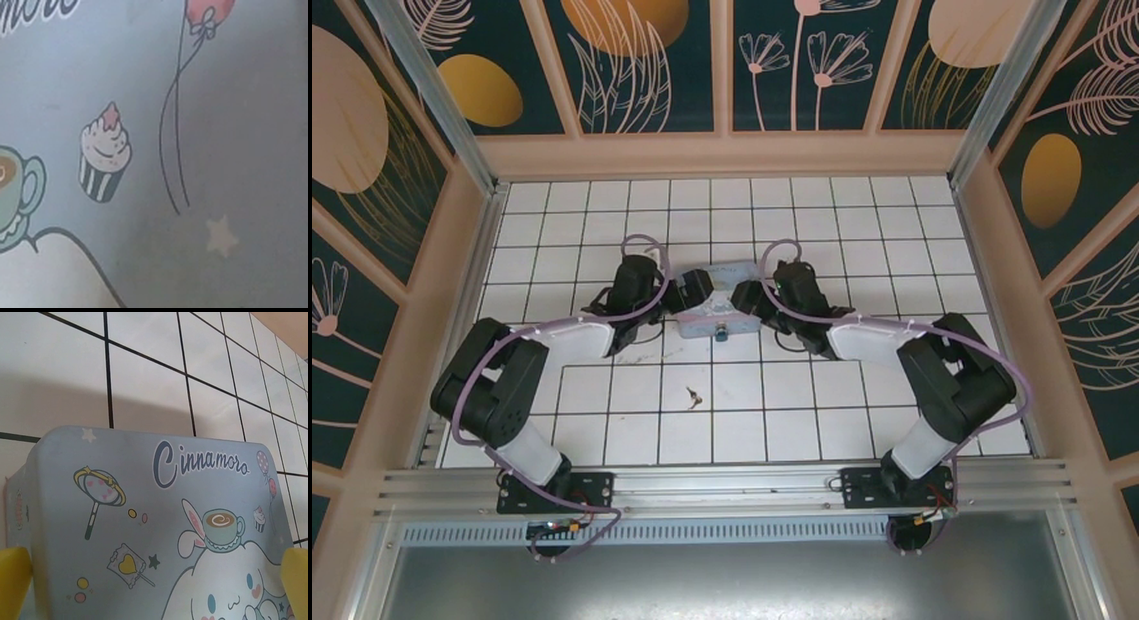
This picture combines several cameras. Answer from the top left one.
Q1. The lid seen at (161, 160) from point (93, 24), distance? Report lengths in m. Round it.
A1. 0.03m

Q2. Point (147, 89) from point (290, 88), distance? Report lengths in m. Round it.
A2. 0.03m

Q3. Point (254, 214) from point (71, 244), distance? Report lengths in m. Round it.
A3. 0.04m

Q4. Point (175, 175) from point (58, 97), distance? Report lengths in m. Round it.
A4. 0.03m

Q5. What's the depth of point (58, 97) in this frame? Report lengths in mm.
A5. 117mm

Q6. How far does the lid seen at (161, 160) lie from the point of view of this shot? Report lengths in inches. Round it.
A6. 4in

